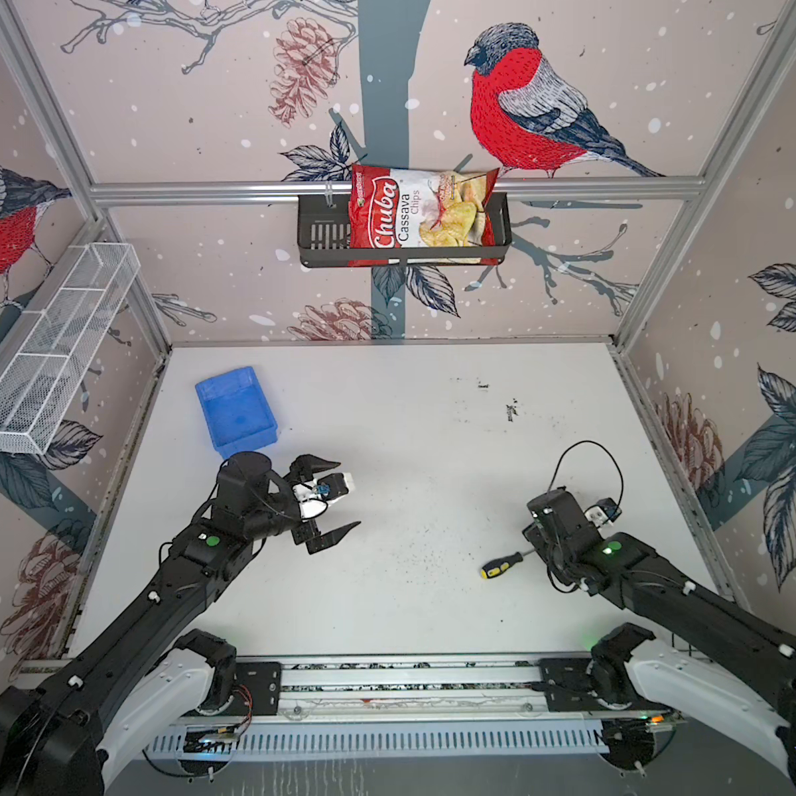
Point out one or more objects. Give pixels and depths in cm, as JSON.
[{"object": "red cassava chips bag", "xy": [389, 207], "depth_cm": 88.9}]
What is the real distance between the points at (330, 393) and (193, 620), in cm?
64.5
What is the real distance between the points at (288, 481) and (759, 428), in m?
0.80
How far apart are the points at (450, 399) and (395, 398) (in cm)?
12.6
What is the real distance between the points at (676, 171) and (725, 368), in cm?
39.5
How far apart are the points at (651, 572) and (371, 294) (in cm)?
81.7
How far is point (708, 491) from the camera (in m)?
0.98
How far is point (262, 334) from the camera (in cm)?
126.2
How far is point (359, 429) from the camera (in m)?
1.07
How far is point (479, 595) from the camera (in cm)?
84.3
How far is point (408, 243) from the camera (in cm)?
89.8
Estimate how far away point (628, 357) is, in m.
1.26
